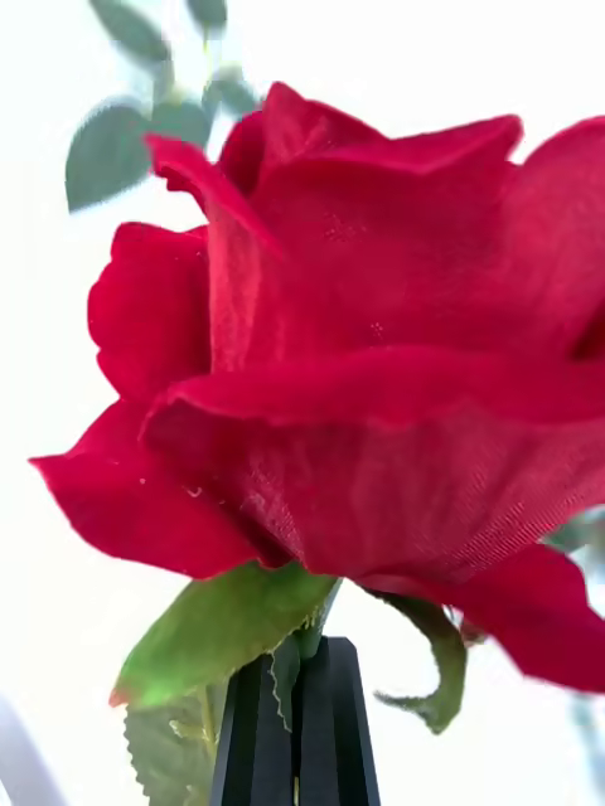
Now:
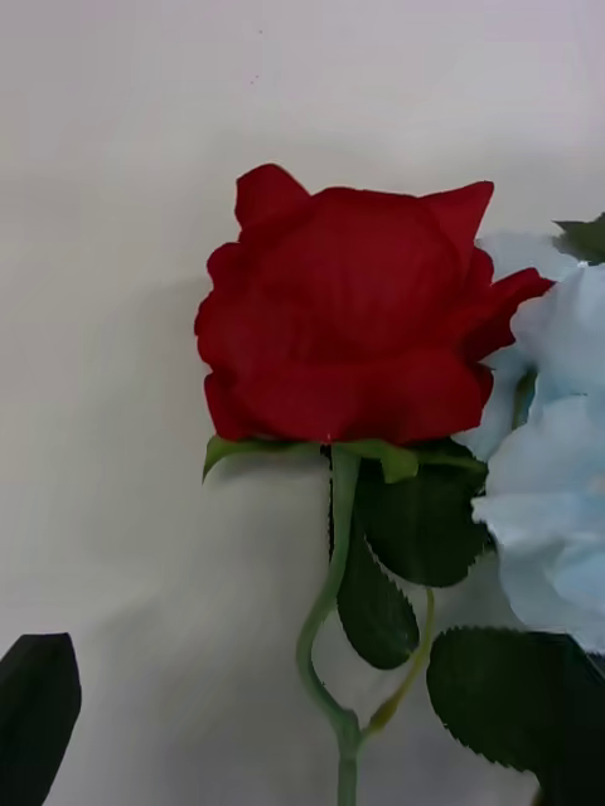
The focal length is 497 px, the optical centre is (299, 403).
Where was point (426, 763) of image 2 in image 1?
out of view
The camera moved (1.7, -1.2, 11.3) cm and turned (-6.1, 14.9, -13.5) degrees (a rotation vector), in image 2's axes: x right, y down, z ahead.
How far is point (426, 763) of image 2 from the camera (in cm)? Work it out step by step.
Same point in image 1: out of view, so can't triangulate
Depth by eye ≈ 17.3 cm
